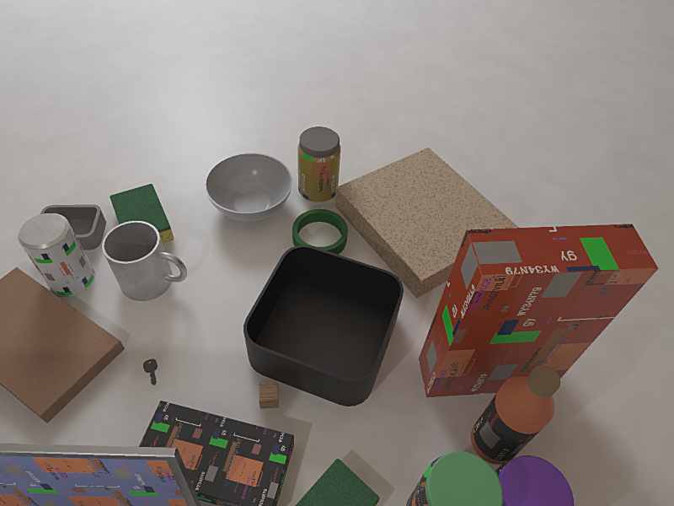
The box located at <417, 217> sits 0.860 m from the camera.
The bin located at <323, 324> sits 0.776 m from the camera.
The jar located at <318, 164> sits 0.858 m from the camera.
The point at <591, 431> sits 0.697 m from the camera.
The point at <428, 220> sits 0.857 m from the camera.
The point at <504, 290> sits 0.516 m from the camera.
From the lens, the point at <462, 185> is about 0.912 m away.
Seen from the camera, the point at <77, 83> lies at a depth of 1.124 m.
